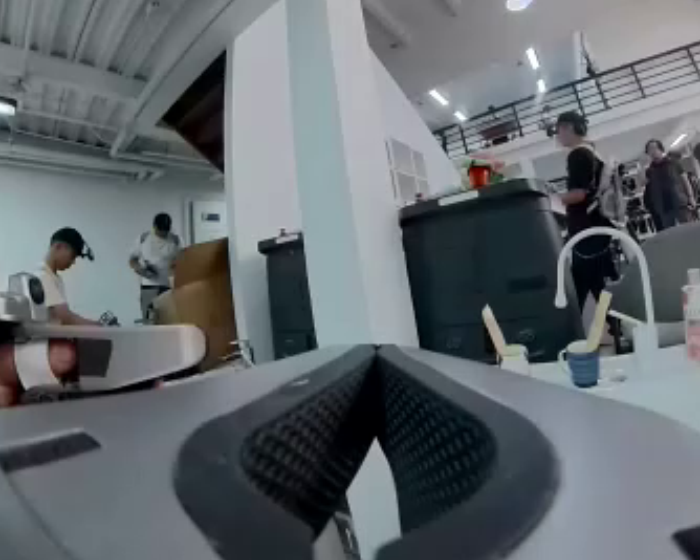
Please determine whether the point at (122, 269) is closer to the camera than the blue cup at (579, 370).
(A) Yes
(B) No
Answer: (B)
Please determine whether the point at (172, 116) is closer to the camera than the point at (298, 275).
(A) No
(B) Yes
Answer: (A)
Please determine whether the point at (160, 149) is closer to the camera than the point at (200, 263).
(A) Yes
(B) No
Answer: (B)
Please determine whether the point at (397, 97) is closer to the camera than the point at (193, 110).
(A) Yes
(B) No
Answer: (B)
